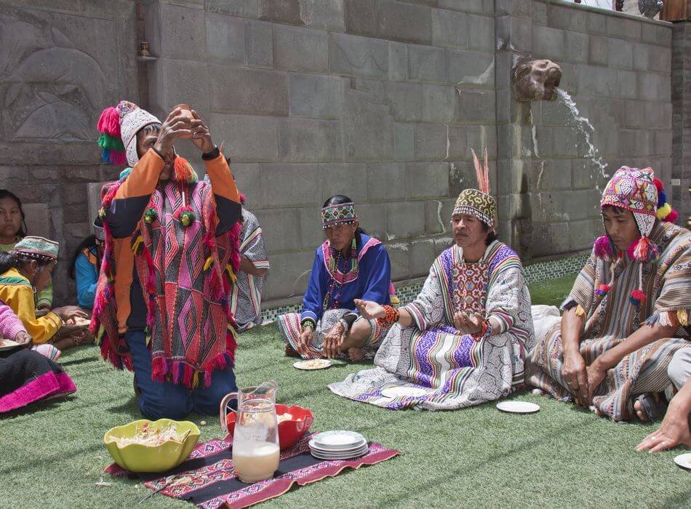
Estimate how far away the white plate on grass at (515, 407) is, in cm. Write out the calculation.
Edges: (496, 405), (540, 409)
Physical span ≈ 23.1 cm
Span in pixels = sqrt((540 - 496)^2 + (409 - 405)^2) = 44 px
Focal length ≈ 750 px
Depth = focal length * physical span / span in pixels = 750 * 23.1 / 44 = 393.8 cm
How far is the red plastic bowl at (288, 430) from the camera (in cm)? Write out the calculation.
Edges: (225, 419), (310, 427)
Physical span ≈ 37.6 cm
Span in pixels = sqrt((310 - 225)^2 + (427 - 419)^2) = 85 px
Depth = focal length * physical span / span in pixels = 750 * 37.6 / 85 = 331.8 cm
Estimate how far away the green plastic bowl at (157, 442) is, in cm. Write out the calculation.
Edges: (103, 440), (199, 437)
Physical span ≈ 39.4 cm
Span in pixels = sqrt((199 - 103)^2 + (440 - 437)^2) = 96 px
Depth = focal length * physical span / span in pixels = 750 * 39.4 / 96 = 307.8 cm
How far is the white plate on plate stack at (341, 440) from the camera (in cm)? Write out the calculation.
Edges: (309, 442), (367, 442)
Physical span ≈ 25.4 cm
Span in pixels = 367 - 309 = 58 px
Depth = focal length * physical span / span in pixels = 750 * 25.4 / 58 = 328.4 cm
